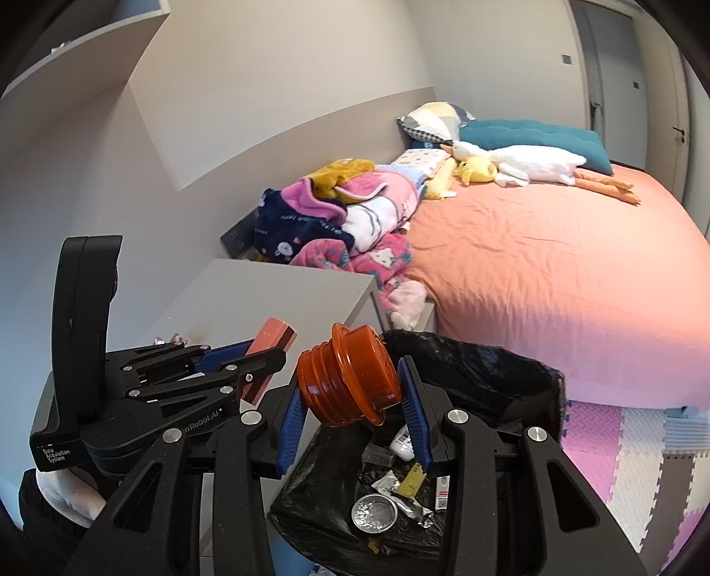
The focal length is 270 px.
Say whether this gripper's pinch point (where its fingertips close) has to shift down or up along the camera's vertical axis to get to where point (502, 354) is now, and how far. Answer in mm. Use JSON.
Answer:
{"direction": "down", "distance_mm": 49}

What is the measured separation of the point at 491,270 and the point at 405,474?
628 mm

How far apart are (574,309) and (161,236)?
3.645 feet

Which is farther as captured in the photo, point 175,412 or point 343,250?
point 343,250

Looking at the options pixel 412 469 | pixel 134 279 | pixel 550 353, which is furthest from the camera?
pixel 550 353

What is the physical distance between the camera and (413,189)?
996 mm

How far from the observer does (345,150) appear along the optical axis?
1.094 m

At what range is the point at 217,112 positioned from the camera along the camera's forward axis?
0.564 metres

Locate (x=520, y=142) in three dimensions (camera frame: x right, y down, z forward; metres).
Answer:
(0.973, -0.919, 1.201)

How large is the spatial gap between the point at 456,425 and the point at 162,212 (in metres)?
0.725

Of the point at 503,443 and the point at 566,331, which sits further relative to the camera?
the point at 566,331

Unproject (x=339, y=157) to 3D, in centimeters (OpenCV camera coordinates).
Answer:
(-7.6, -61.0, 106.7)

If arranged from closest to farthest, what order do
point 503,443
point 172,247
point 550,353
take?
point 503,443 < point 172,247 < point 550,353

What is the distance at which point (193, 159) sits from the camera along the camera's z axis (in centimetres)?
55.5

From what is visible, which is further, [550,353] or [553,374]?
[550,353]

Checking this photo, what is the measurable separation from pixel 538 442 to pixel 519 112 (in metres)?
2.883

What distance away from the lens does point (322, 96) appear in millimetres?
896

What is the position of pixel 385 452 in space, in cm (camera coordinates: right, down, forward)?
(5.7, 30.5, 47.3)

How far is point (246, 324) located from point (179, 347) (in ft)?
0.864

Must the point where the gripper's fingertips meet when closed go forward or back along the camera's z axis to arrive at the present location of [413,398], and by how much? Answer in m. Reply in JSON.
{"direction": "back", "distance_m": 0.040}

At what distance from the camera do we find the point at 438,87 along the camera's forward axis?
1987mm

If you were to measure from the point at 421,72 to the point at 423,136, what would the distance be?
38.87 inches

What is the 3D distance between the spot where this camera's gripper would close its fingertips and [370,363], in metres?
0.034

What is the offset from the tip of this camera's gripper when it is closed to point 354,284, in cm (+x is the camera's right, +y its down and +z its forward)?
(-0.5, -5.8, 30.2)

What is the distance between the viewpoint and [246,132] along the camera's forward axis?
668 mm

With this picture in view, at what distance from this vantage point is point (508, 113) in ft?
6.006

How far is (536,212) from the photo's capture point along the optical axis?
90.6cm
